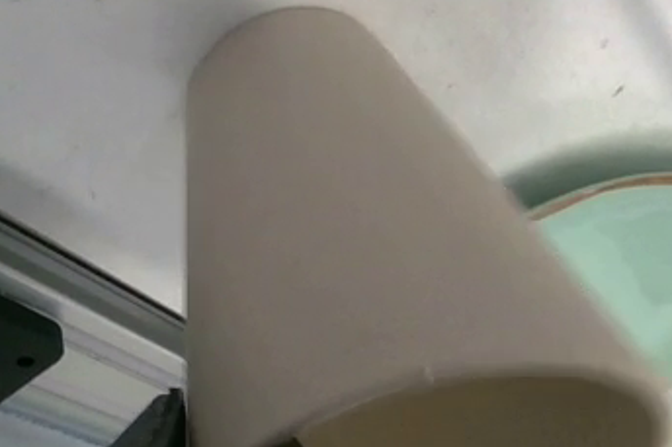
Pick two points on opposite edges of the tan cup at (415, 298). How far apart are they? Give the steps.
Real size ≈ 7.4 cm
Edge pixels: (188, 304), (585, 294)
Size in the image = √((585 - 188)² + (304 - 294)²) = 397 px
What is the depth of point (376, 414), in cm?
19.2
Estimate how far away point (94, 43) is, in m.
0.192
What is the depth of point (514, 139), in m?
0.252
